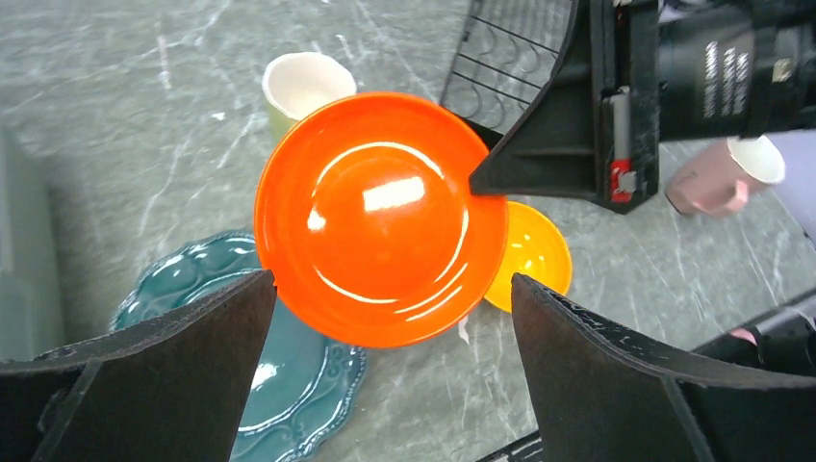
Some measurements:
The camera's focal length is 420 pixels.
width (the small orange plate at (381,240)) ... 13.3 cm.
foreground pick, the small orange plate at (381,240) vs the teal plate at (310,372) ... The small orange plate.
